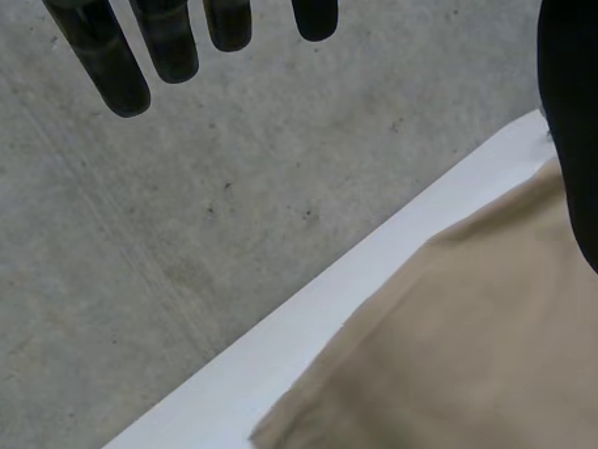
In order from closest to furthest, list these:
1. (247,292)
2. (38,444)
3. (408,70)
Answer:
(38,444) → (247,292) → (408,70)

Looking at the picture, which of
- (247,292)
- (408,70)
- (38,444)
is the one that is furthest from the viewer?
(408,70)

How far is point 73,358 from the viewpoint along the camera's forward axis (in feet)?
1.891

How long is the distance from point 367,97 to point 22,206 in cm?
47.7

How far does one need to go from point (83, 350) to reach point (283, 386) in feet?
0.882

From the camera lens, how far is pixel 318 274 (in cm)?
70.7

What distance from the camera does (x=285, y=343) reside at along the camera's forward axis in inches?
20.88

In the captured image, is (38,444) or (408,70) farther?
(408,70)

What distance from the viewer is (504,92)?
88.6 cm

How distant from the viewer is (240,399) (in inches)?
18.29

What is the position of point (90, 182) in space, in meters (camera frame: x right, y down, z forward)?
(-0.237, -0.048, 0.599)

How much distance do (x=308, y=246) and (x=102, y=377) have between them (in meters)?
0.297

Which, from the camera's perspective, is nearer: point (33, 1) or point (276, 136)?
point (33, 1)

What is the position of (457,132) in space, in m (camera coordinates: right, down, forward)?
(0.261, -0.151, 0.833)

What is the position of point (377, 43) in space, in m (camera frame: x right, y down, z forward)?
(0.121, -0.277, 0.781)

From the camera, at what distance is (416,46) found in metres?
0.812

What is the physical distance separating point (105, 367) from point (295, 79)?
44.0 centimetres

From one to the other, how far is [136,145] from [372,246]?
319 millimetres

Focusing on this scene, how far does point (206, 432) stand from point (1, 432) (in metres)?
0.250

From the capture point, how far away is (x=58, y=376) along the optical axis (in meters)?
0.568

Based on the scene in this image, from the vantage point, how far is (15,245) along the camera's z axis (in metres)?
0.563

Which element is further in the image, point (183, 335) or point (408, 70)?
point (408, 70)

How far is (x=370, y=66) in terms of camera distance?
2.531ft
